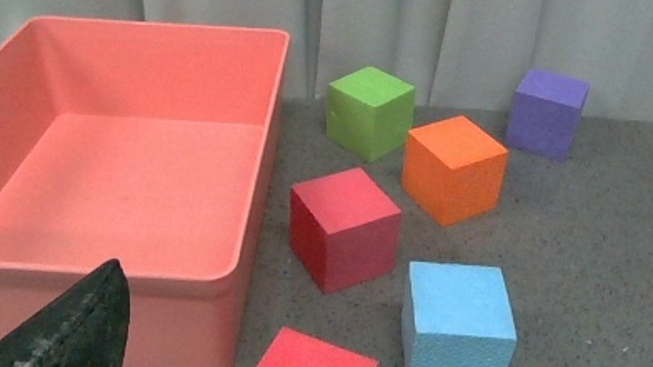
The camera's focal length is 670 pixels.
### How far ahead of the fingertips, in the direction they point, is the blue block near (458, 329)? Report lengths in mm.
Roughly 207 mm.

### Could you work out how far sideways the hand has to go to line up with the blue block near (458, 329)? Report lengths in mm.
Maybe 60 mm right.

